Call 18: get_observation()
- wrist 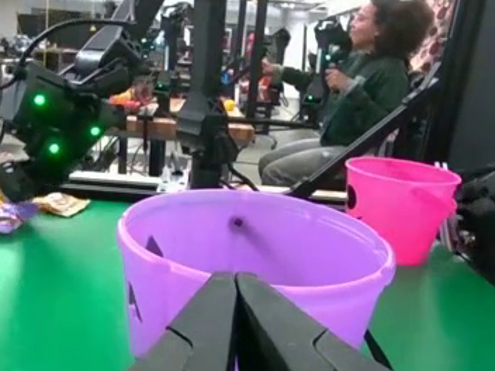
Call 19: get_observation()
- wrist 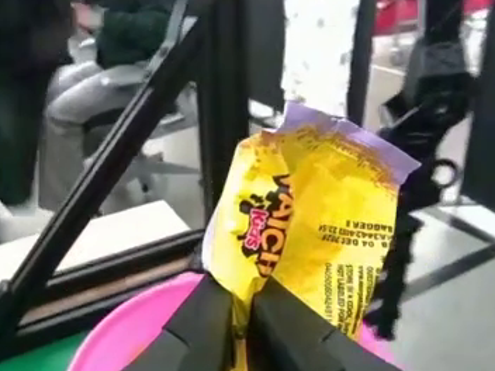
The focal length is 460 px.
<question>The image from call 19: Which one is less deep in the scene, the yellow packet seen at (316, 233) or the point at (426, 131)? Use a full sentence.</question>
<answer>Comparing the yellow packet seen at (316, 233) and the point at (426, 131), the smaller distance from the camera belongs to the yellow packet seen at (316, 233).</answer>
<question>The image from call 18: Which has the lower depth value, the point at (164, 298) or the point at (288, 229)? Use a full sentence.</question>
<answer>Depth-wise, of the point at (164, 298) and the point at (288, 229), the nearer is the point at (164, 298).</answer>
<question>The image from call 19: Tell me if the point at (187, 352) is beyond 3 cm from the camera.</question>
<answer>Yes</answer>
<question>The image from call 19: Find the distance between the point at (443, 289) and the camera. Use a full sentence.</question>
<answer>The z-distance from the camera to the point at (443, 289) is 171.6 cm.</answer>
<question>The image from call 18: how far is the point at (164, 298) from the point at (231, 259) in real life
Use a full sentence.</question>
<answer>The point at (231, 259) and the point at (164, 298) sit about 14.7 cm from each other.</answer>
